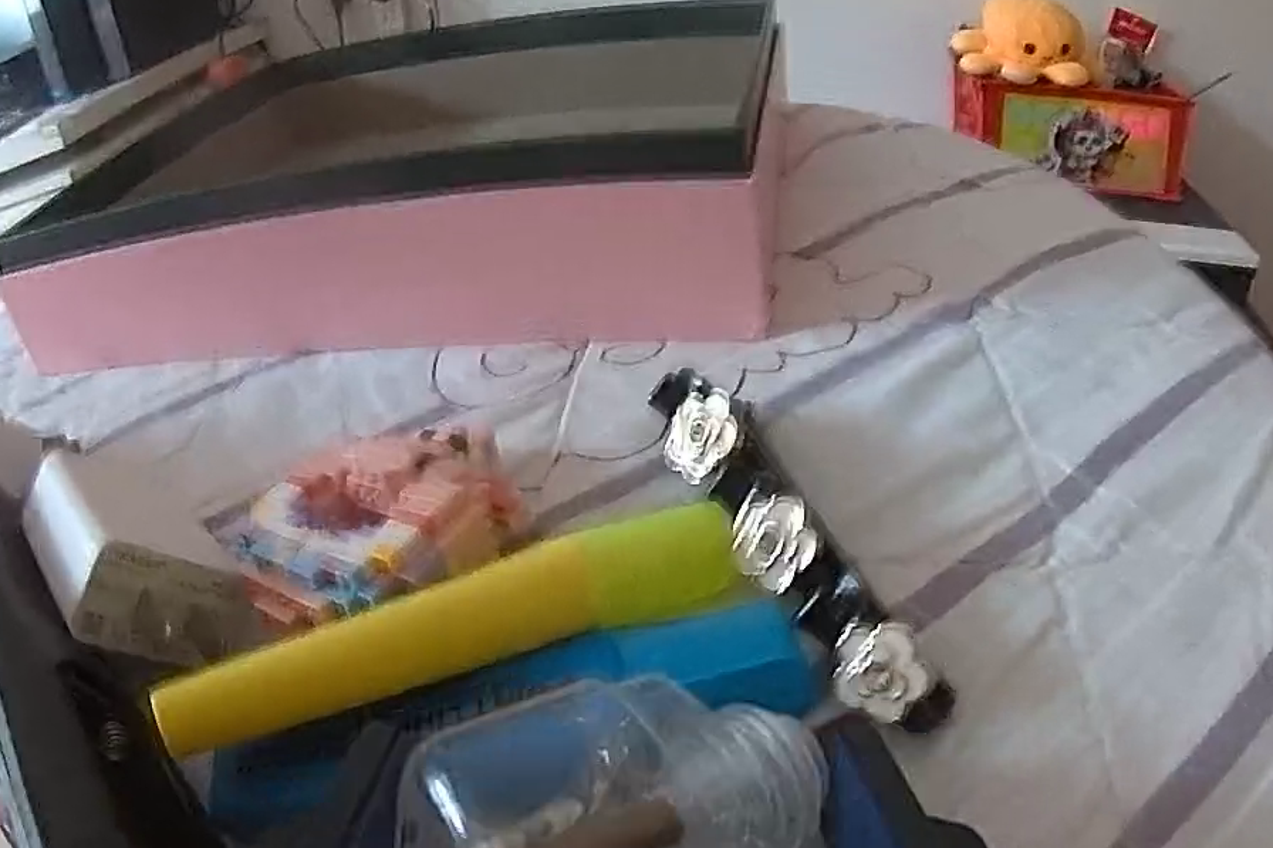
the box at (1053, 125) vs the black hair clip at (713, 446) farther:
box
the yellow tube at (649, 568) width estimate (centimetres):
1.5
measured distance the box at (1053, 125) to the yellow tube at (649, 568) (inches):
45.6
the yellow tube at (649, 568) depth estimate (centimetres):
14.9
